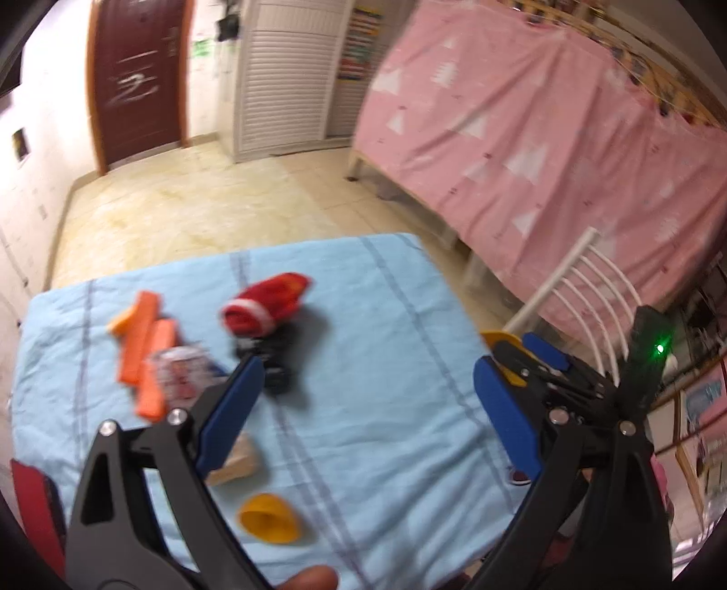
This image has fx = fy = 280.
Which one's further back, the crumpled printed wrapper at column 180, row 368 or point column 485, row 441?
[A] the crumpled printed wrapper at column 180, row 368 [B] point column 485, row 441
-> B
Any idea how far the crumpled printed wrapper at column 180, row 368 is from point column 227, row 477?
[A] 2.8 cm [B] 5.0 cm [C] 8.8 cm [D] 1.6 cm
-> C
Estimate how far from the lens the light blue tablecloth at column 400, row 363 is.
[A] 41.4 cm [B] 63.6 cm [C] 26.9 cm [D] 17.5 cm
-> C
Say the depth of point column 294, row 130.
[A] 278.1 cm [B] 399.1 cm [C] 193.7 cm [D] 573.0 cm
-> C
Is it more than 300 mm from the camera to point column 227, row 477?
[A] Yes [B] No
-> B
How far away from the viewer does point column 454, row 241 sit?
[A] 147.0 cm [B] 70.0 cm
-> A
